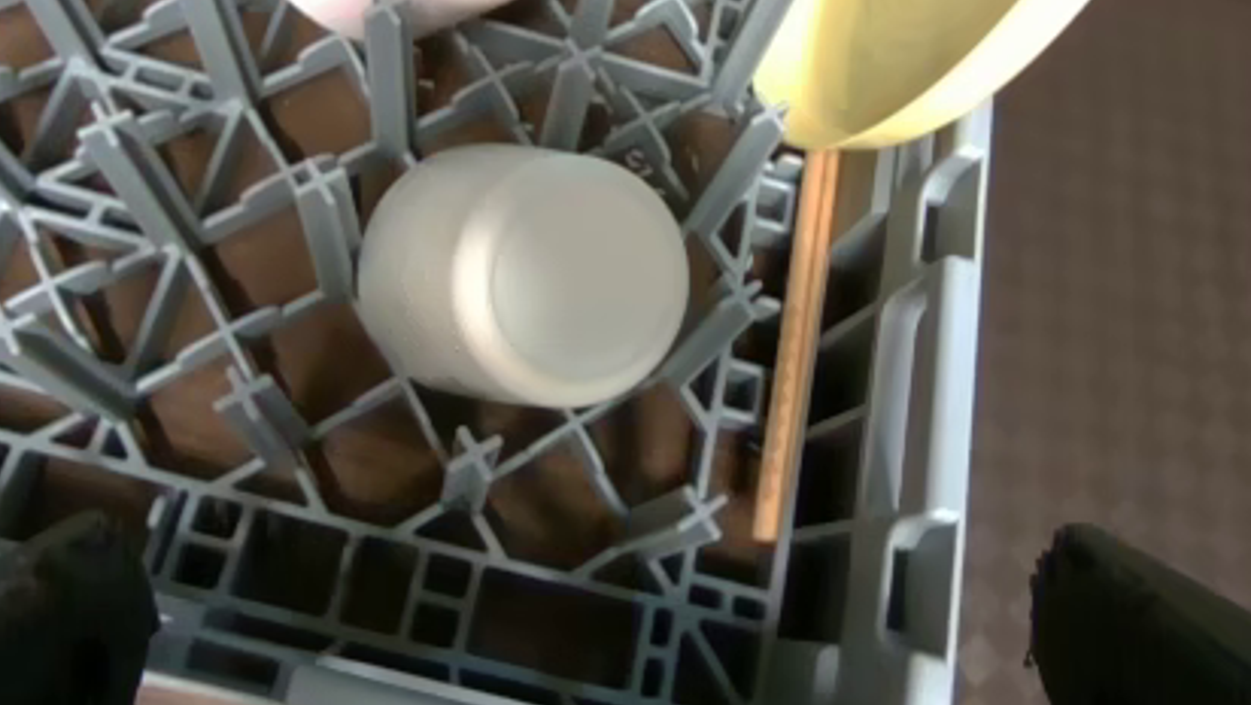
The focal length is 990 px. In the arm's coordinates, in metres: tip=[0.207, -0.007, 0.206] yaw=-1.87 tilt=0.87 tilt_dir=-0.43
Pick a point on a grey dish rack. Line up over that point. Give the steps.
Grey dish rack: pixel (7, 168)
Where the gripper would land: (470, 616)
Gap right in the image ≈ -0.144 m
Gap up in the image ≈ 0.121 m
Image right, in the arm's axes = (cos(yaw), sin(yaw)) = (cos(-1.87), sin(-1.87)) = (-0.295, -0.956)
Image up, in the arm's axes = (-sin(yaw), cos(yaw)) = (0.956, -0.295)
Move = gap right × image right + gap up × image up = -0.144 × (-0.295, -0.956) + 0.121 × (0.956, -0.295) = (0.158, 0.102) m
Target = tip + move = (0.207, -0.007) + (0.158, 0.102) = (0.365, 0.095) m
Length of the move = √(0.158² + 0.102²) = 0.188 m
Lined up before the move (within 0.02 m)? 0.188 ≥ 0.02, so no
